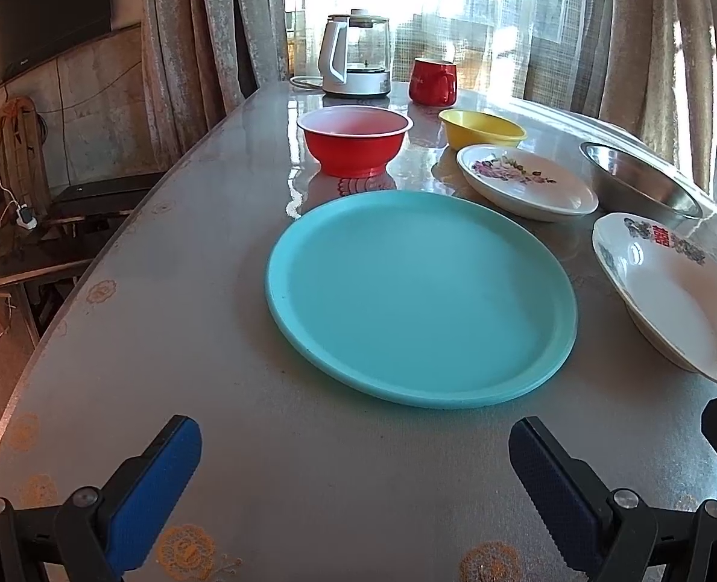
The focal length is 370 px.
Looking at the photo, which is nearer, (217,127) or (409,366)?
(409,366)

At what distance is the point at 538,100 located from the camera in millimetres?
1007

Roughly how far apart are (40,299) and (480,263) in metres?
1.301

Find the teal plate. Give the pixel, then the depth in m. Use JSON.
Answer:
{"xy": [420, 298], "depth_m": 0.225}

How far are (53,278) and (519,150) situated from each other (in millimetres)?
1166

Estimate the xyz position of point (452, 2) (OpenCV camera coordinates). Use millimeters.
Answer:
(287, -884, 847)

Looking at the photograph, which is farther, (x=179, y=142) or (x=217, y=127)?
(x=179, y=142)

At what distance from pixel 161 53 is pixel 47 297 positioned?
0.885m

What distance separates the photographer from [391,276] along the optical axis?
0.238 m

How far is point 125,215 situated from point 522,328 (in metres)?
1.220

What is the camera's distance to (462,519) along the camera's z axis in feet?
0.427

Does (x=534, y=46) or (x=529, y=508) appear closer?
(x=529, y=508)

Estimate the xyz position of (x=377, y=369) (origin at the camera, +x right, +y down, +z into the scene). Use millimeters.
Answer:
(9, 40, 184)

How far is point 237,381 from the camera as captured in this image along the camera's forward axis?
0.589 ft

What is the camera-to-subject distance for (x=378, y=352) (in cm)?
19.3

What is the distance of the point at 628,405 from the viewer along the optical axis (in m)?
0.168

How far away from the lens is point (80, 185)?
1.187 meters

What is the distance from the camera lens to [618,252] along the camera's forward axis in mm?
243
